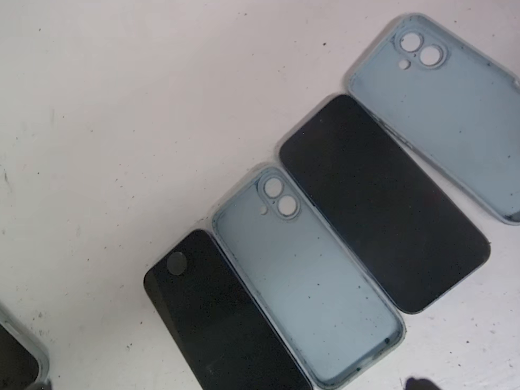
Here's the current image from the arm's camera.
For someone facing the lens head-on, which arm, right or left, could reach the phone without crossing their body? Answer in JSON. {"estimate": "left"}
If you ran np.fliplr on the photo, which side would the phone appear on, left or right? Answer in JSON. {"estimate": "left"}
